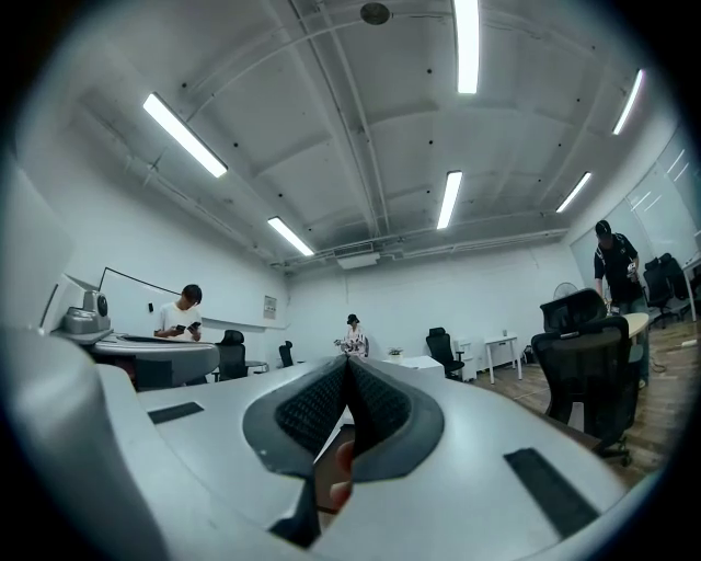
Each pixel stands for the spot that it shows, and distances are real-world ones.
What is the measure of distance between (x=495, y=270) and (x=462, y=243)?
1.268 meters

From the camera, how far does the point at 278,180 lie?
8.280 feet

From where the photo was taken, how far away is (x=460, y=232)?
4018mm

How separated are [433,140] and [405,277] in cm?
310.1

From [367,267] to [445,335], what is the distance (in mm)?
2642

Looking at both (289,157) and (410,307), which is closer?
(289,157)

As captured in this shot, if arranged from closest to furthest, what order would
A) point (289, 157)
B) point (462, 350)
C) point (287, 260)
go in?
point (289, 157) → point (462, 350) → point (287, 260)

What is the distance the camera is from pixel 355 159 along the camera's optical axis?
2.210m

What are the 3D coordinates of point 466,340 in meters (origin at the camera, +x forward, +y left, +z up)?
(3.055, -2.503, -1.334)

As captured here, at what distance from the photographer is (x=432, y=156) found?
238.7 cm

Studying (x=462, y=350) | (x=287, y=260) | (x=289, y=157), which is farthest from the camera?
(x=287, y=260)

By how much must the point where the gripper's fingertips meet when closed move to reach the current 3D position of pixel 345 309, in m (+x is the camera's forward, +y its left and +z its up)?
(4.385, 0.130, -0.791)

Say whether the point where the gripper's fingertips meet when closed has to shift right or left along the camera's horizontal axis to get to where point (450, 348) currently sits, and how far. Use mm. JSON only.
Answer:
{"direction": "right", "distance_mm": 2154}

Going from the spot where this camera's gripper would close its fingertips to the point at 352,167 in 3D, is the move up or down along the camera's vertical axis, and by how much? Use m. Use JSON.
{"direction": "up", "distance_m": 1.811}

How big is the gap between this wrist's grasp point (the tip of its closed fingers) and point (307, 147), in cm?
283.0

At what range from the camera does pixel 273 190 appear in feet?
8.713

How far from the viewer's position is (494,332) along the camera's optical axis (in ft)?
10.093

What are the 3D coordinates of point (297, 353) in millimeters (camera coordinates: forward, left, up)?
(4490, 1554, -2182)

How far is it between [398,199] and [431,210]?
3.300ft

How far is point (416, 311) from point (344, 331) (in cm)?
193.4

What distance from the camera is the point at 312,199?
3058 millimetres

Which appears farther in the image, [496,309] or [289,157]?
[496,309]

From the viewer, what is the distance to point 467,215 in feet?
12.645

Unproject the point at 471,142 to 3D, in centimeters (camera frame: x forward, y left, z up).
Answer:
(204.0, -213.6, 240.1)

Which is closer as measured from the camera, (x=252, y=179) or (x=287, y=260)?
(x=252, y=179)

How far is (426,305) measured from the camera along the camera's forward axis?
3844 mm

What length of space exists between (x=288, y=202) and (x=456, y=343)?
15.136ft
